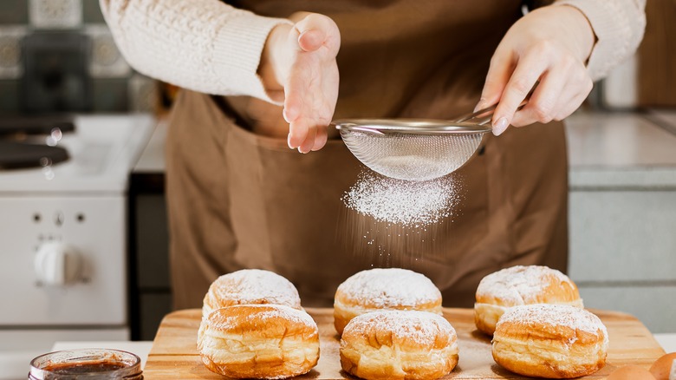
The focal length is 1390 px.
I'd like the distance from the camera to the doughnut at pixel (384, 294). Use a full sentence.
The estimated depth of the doughnut at pixel (384, 294) from the camera is 1.26 m.
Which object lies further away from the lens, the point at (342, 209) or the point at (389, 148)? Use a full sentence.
Between the point at (342, 209) and the point at (389, 148), the more distant from the lens is the point at (342, 209).
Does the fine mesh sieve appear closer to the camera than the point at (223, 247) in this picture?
yes
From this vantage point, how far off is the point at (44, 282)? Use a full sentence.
The range from the camera to the point at (44, 282) is 1.74 m.
